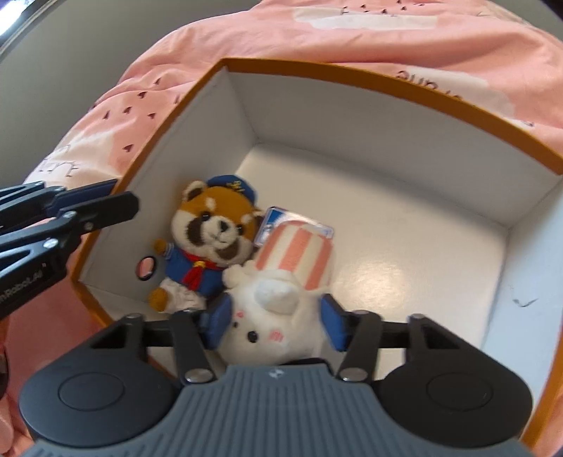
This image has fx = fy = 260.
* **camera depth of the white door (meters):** No white door in this image
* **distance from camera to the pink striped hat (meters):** 0.139
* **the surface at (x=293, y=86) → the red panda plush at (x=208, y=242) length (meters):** 0.142
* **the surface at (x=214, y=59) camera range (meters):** 0.334
